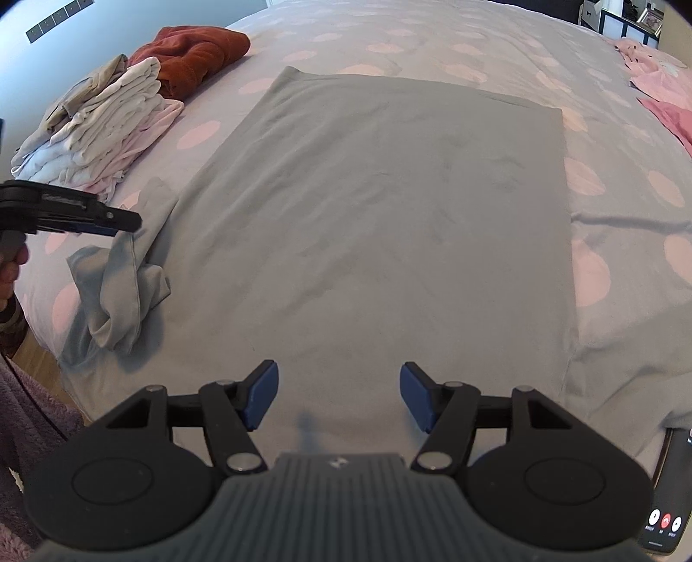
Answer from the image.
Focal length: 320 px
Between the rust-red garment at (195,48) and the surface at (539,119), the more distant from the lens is the rust-red garment at (195,48).
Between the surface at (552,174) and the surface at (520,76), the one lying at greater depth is the surface at (520,76).
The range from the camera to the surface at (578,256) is 227 mm.
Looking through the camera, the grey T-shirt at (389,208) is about 279 mm away.
